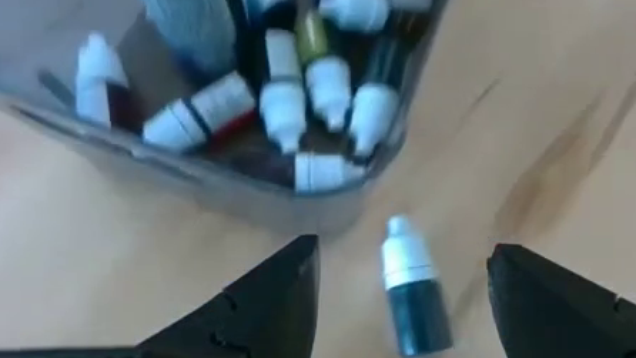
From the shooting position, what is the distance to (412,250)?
0.550 feet

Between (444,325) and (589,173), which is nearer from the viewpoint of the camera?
(444,325)

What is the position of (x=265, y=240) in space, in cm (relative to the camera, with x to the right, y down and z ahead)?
(-2.0, 2.4, 18.4)

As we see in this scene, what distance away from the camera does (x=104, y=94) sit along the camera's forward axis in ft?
0.610

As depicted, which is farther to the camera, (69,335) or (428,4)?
(428,4)

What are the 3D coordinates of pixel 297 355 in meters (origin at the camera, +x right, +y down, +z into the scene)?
(-0.003, 0.031, 0.082)

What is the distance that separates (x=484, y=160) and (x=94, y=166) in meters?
0.163

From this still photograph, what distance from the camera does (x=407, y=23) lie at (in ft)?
0.639

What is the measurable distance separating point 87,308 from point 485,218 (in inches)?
6.14

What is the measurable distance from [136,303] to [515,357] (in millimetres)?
137

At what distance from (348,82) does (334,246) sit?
2.68 inches

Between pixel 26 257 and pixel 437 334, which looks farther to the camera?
pixel 26 257

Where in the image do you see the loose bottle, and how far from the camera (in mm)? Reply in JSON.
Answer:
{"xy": [412, 290], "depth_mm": 159}

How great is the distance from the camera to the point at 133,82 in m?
0.206

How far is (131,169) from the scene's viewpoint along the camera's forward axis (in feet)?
0.638

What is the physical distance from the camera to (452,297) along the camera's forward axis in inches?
6.91

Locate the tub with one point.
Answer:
(263, 180)

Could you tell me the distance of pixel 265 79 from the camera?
7.47 inches

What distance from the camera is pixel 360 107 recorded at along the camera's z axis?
185 mm
